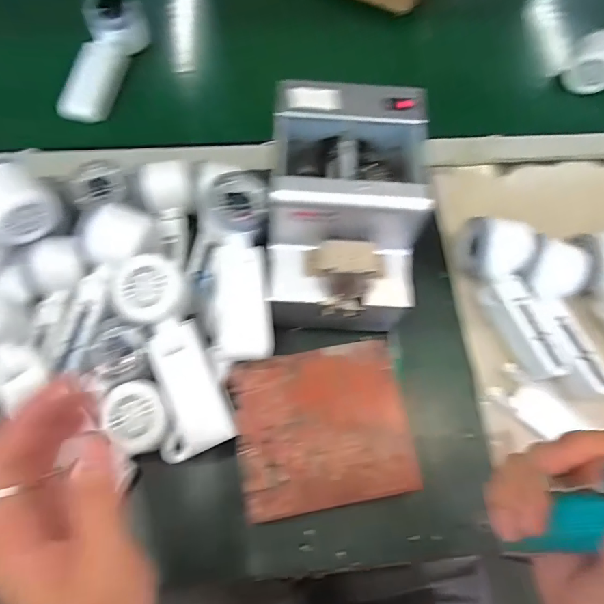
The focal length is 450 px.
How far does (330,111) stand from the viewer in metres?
0.370

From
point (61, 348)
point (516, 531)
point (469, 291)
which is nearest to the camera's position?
point (516, 531)

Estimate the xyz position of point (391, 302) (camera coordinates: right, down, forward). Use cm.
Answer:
(7.6, 0.0, 38.9)

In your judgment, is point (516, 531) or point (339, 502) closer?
point (516, 531)

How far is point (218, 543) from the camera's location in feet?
1.387

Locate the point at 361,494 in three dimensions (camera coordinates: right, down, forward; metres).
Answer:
(0.049, 0.159, 0.377)

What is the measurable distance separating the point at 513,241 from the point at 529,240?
0.016 metres

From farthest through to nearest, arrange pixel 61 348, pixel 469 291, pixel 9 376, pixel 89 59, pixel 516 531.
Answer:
pixel 89 59, pixel 469 291, pixel 61 348, pixel 9 376, pixel 516 531

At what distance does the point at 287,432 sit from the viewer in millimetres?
383

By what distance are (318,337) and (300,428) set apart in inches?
4.29

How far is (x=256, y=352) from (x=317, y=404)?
71 mm

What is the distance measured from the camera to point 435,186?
0.525 metres

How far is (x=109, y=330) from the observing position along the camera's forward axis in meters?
0.388

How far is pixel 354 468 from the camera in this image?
0.380 m

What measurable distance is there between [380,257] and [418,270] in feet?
0.333

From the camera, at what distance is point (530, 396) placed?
1.442ft

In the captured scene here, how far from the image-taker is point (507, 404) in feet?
1.420

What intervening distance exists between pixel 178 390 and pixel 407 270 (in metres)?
0.221

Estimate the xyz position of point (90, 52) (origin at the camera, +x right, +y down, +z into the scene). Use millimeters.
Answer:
(-255, -301, 540)

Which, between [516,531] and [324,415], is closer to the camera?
[516,531]

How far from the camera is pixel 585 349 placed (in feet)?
1.393

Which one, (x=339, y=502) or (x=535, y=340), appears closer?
(x=339, y=502)

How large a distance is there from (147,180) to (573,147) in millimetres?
505
